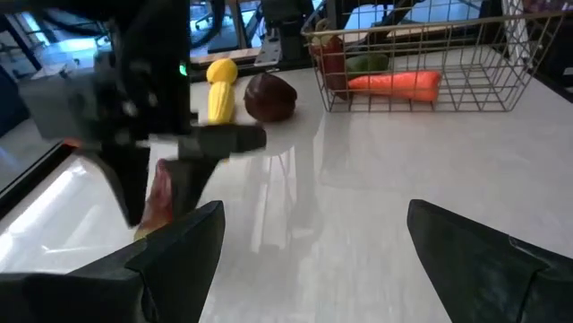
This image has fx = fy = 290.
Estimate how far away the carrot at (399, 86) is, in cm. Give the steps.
Actual span ≈ 11.8 cm
Opposite edges: (349, 86), (438, 86)
Span in pixels = 438 - 349 = 89 px
Depth = focal length × actual span / span in pixels = 290 × 11.8 / 89 = 38.4 cm
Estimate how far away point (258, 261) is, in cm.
25.6
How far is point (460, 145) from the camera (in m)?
0.331
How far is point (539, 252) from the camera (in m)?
0.065
